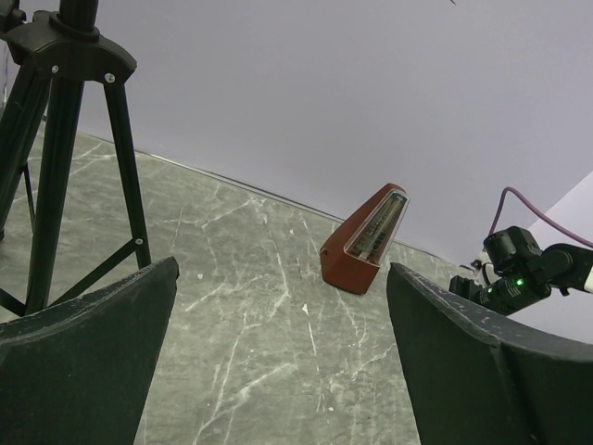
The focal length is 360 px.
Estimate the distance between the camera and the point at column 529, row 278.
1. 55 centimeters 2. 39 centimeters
1

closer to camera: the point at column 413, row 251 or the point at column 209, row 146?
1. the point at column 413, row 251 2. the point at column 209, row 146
2

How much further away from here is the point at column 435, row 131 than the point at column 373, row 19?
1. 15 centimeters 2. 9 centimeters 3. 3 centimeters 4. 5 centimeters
1

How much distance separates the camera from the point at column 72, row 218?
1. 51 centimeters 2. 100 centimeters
1

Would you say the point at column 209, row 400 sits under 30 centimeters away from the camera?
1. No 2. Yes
1

